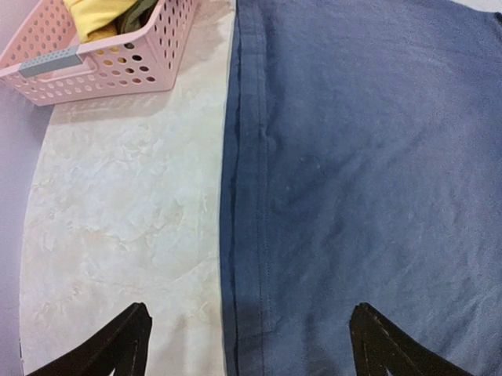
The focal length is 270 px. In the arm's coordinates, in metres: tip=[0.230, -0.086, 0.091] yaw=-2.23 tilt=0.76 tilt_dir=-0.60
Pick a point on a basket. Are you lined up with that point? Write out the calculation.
Basket: pixel (52, 70)
Going straight down, the gripper lands at: (257, 299)
Error right in the picture ≈ -0.172 m
Error up in the picture ≈ 0.169 m
Picture right, in the arm's axes = (cos(yaw), sin(yaw)) = (cos(-2.23), sin(-2.23)) = (-0.612, -0.790)
Picture up, in the arm's axes = (-sin(yaw), cos(yaw)) = (0.790, -0.612)
Move = error right × picture right + error up × picture up = -0.172 × (-0.612, -0.790) + 0.169 × (0.790, -0.612) = (0.239, 0.032) m
Target = tip + move = (0.230, -0.086) + (0.239, 0.032) = (0.469, -0.054) m
Length of the move = √(0.239² + 0.032²) = 0.241 m
Lined up (within 0.02 m)? 0.241 ≥ 0.02, so no
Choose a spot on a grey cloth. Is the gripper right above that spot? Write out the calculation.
Grey cloth: pixel (361, 176)
Going straight down, the gripper lands at: (257, 299)
Error right in the picture ≈ 0.084 m
Error up in the picture ≈ 0.089 m
Picture right, in the arm's axes = (cos(yaw), sin(yaw)) = (cos(-2.23), sin(-2.23)) = (-0.612, -0.790)
Picture up, in the arm's axes = (-sin(yaw), cos(yaw)) = (0.790, -0.612)
Move = error right × picture right + error up × picture up = 0.084 × (-0.612, -0.790) + 0.089 × (0.790, -0.612) = (0.019, -0.121) m
Target = tip + move = (0.230, -0.086) + (0.019, -0.121) = (0.249, -0.207) m
Length of the move = √(0.019² + (-0.121)²) = 0.122 m
Lined up (within 0.02 m)? 0.122 ≥ 0.02, so no
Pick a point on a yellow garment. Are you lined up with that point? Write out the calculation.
Yellow garment: pixel (95, 16)
Going straight down, the gripper lands at: (257, 299)
Error right in the picture ≈ -0.119 m
Error up in the picture ≈ 0.193 m
Picture right, in the arm's axes = (cos(yaw), sin(yaw)) = (cos(-2.23), sin(-2.23)) = (-0.612, -0.790)
Picture up, in the arm's axes = (-sin(yaw), cos(yaw)) = (0.790, -0.612)
Move = error right × picture right + error up × picture up = -0.119 × (-0.612, -0.790) + 0.193 × (0.790, -0.612) = (0.225, -0.024) m
Target = tip + move = (0.230, -0.086) + (0.225, -0.024) = (0.455, -0.110) m
Length of the move = √(0.225² + (-0.024)²) = 0.226 m
Lined up (within 0.02 m)? 0.226 ≥ 0.02, so no
